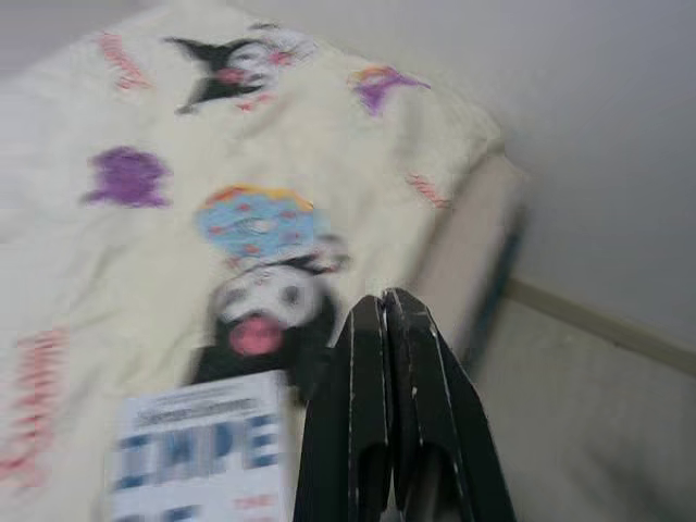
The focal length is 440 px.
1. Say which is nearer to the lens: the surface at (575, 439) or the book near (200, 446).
That's the book near (200, 446).
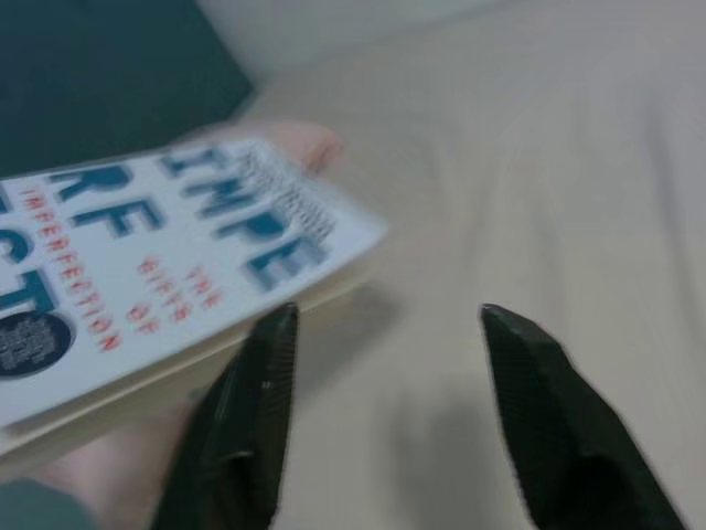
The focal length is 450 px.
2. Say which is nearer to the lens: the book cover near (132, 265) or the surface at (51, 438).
That's the surface at (51, 438).
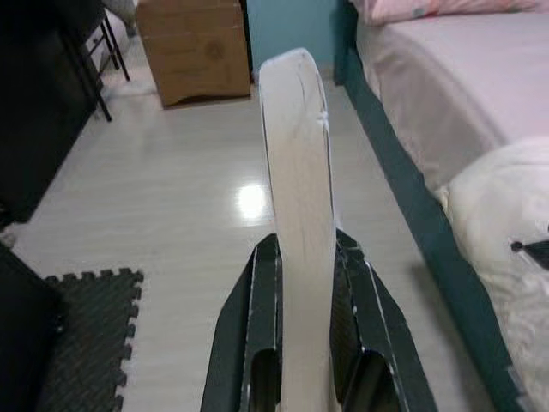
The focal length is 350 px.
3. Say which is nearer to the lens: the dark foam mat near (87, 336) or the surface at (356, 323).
That's the surface at (356, 323).
